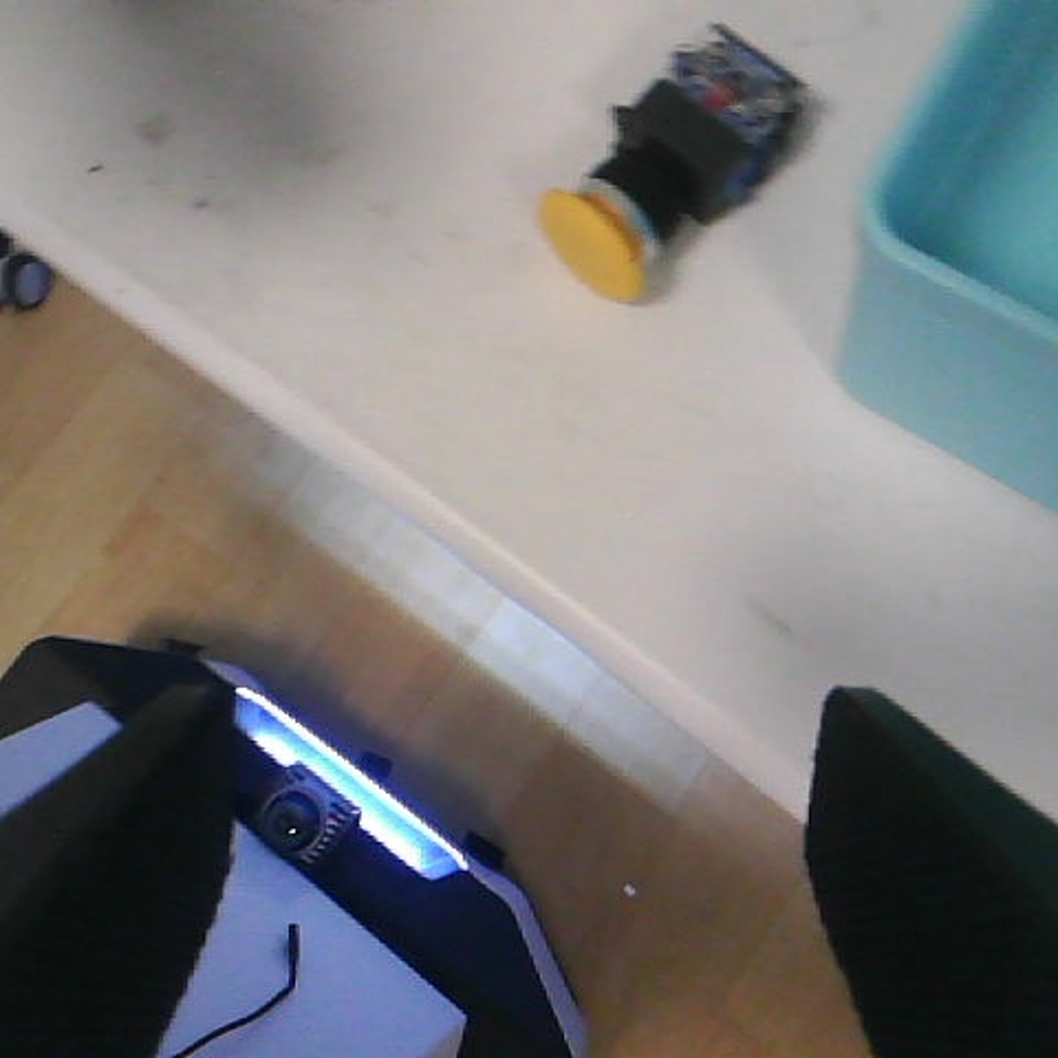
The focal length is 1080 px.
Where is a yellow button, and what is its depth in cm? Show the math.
Pixel: (589, 236)
Opposite edges: (546, 194), (642, 291)
Size in pixels = sqrt((642 - 546)**2 + (291 - 194)**2) = 136 px
True size ~ 3.8 cm
Depth = focal length * true size / size in pixels = 1080 * 3.8 / 136 = 30.2 cm
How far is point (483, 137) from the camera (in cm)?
34.4
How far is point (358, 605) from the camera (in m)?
1.06
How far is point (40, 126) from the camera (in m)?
0.35
